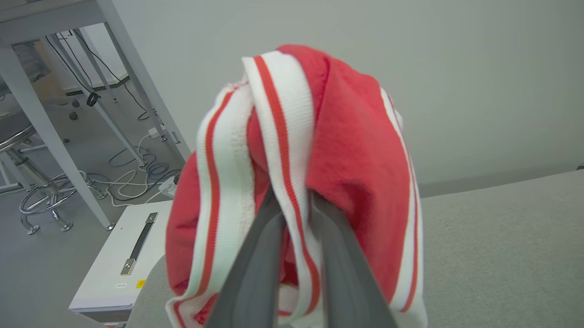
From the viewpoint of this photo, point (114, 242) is 65.5 centimeters away.
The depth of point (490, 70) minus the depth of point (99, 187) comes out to -69.4 centimeters.
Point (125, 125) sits 160.4 centimeters from the camera.
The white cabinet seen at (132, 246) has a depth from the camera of 63.7 centimeters.
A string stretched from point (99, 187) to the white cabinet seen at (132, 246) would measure 71.2 centimeters.
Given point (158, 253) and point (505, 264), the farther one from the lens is point (158, 253).
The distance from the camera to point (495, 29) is 37.0 centimeters.
